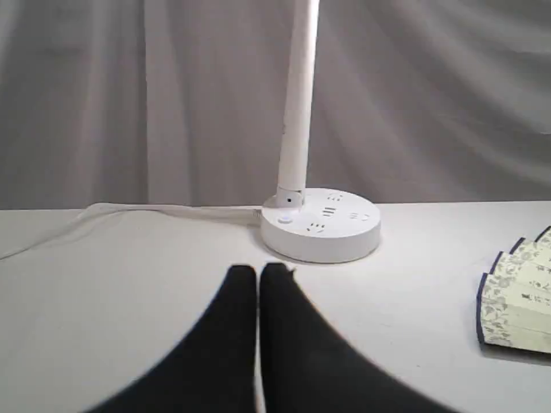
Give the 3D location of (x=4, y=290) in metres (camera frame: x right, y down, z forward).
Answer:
(-0.276, 0.085, 0.523)

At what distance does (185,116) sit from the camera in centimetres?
138.6

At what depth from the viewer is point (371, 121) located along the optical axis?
59.25 inches

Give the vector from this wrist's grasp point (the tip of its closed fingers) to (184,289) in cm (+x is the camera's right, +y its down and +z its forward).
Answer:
(-8.8, 6.3, 40.6)

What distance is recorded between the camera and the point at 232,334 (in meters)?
0.085

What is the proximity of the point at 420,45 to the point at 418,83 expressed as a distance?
10.6 centimetres

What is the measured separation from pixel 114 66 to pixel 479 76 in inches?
40.12

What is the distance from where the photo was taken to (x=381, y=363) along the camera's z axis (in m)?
0.440

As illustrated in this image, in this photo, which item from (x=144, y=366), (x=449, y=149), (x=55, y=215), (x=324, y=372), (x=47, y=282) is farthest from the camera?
(x=449, y=149)

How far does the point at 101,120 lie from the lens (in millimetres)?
1378

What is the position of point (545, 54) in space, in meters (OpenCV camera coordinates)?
(0.763, -0.431, 1.493)

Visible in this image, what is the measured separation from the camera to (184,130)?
55.13 inches

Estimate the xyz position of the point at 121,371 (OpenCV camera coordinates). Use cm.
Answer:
(-12.4, 13.4, 42.3)

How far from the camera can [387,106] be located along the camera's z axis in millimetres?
1496

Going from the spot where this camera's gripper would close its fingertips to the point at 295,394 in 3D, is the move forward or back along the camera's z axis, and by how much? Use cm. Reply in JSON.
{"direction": "back", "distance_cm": 5.7}

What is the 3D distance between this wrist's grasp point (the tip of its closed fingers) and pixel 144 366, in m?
0.341

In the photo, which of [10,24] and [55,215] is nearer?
[55,215]

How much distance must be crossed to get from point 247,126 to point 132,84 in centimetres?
32.6

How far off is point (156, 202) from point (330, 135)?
53.7 cm

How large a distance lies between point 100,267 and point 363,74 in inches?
42.87

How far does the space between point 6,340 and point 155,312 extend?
0.424ft

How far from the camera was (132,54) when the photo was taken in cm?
132.0

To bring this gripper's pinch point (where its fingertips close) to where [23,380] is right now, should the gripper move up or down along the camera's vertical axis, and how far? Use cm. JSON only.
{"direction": "down", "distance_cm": 11.5}

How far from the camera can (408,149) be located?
154.4 centimetres

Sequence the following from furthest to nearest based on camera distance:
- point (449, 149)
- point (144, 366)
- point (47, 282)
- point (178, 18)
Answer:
point (449, 149) > point (178, 18) > point (47, 282) > point (144, 366)

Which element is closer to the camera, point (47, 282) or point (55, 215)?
point (47, 282)

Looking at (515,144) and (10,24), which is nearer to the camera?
(10,24)
